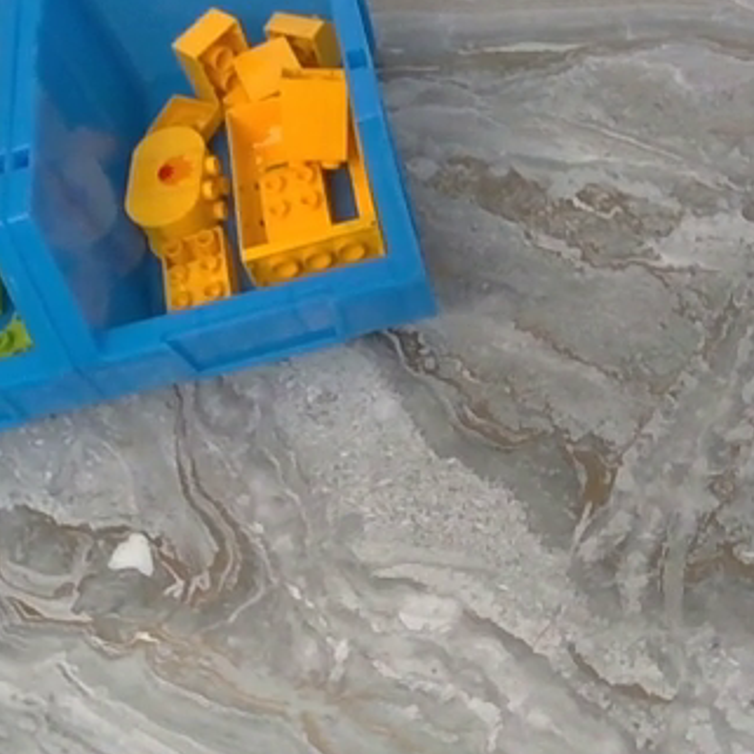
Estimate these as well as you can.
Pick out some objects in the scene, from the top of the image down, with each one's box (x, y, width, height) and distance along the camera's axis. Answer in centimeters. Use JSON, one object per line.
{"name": "orange toy brick", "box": [171, 9, 78, 94], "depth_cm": 47.2}
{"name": "orange toy brick", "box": [265, 12, 76, 56], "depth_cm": 47.7}
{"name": "orange toy brick", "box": [235, 40, 66, 61], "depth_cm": 47.5}
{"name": "orange toy brick", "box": [280, 68, 70, 99], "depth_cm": 43.4}
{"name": "orange toy brick", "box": [150, 94, 73, 47], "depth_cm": 49.1}
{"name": "orange toy brick", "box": [124, 124, 104, 134], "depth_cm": 44.6}
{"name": "orange toy brick", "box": [258, 162, 76, 85], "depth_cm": 43.8}
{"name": "orange toy brick", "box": [162, 225, 75, 85], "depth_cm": 43.4}

